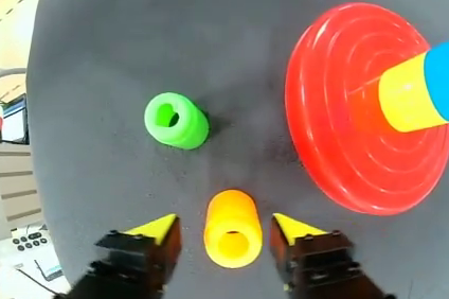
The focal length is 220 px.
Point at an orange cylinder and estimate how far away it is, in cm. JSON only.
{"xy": [232, 229], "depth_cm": 9.2}
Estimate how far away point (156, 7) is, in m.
0.154
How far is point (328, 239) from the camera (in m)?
0.075
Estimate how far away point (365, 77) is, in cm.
12.7
